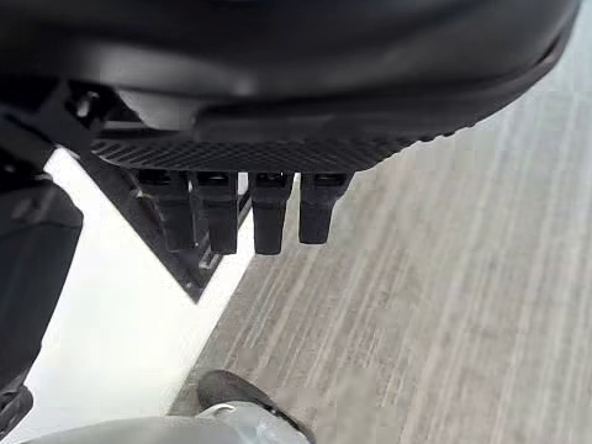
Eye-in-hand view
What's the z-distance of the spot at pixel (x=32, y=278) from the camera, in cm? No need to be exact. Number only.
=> 6
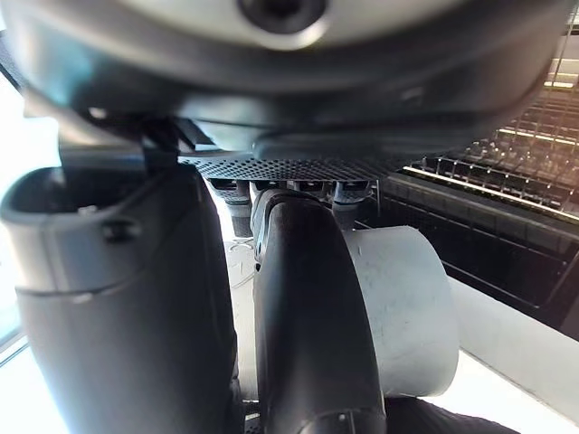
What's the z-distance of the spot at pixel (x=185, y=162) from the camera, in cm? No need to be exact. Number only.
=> 8
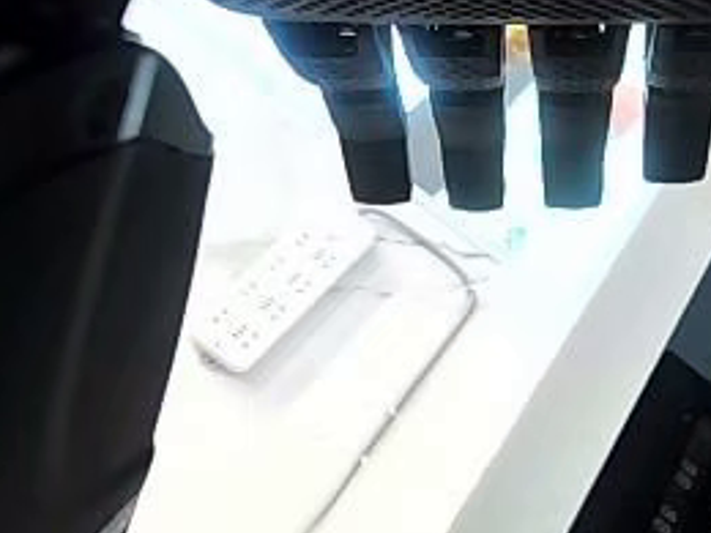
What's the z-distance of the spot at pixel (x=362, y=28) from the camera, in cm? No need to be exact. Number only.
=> 11
